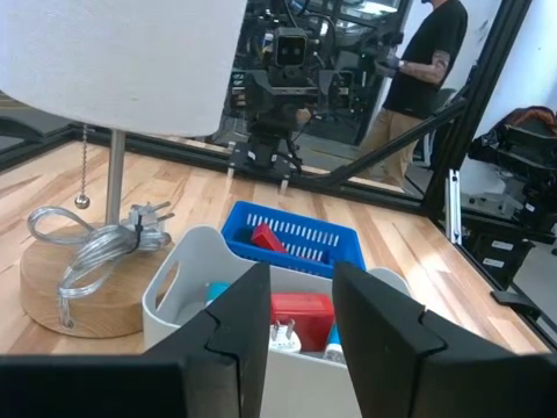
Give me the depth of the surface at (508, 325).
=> 46.6 cm.
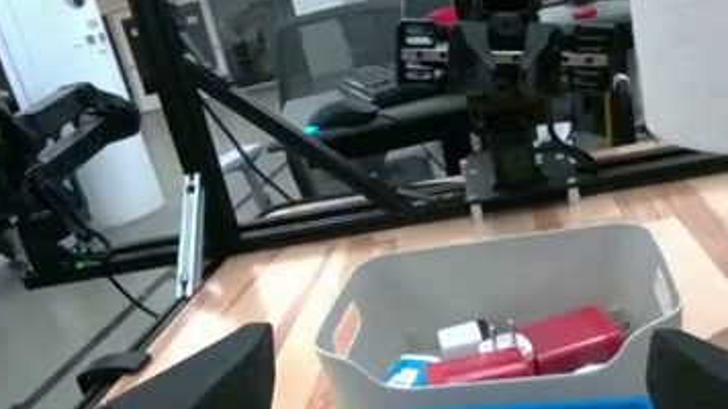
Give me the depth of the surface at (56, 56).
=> 279.3 cm.
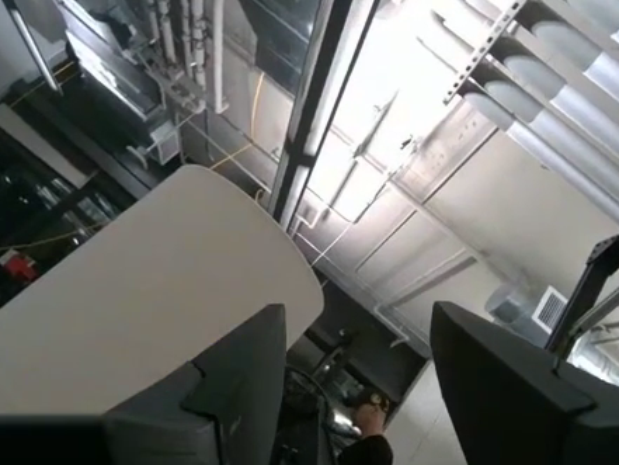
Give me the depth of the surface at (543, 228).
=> 271.4 cm.
